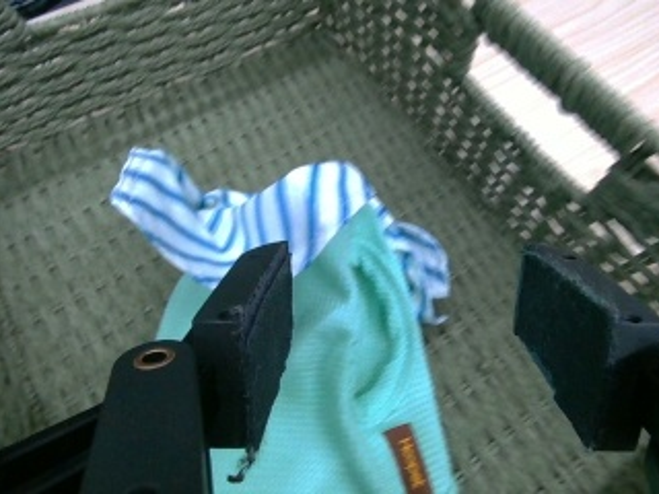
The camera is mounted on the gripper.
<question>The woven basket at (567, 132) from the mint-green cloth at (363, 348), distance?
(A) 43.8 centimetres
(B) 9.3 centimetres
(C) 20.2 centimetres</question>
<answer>C</answer>
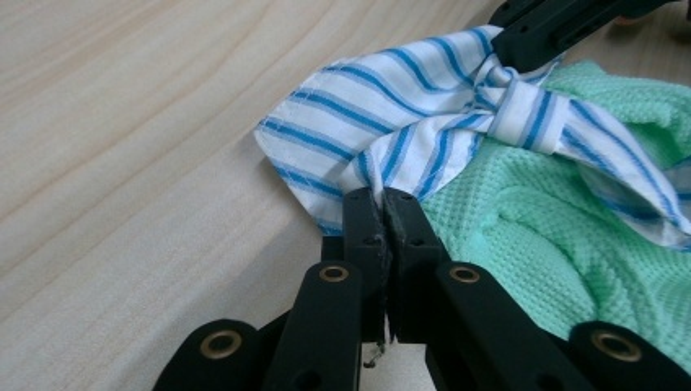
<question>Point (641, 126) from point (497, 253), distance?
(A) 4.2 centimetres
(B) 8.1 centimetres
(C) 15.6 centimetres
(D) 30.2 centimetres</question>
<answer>B</answer>
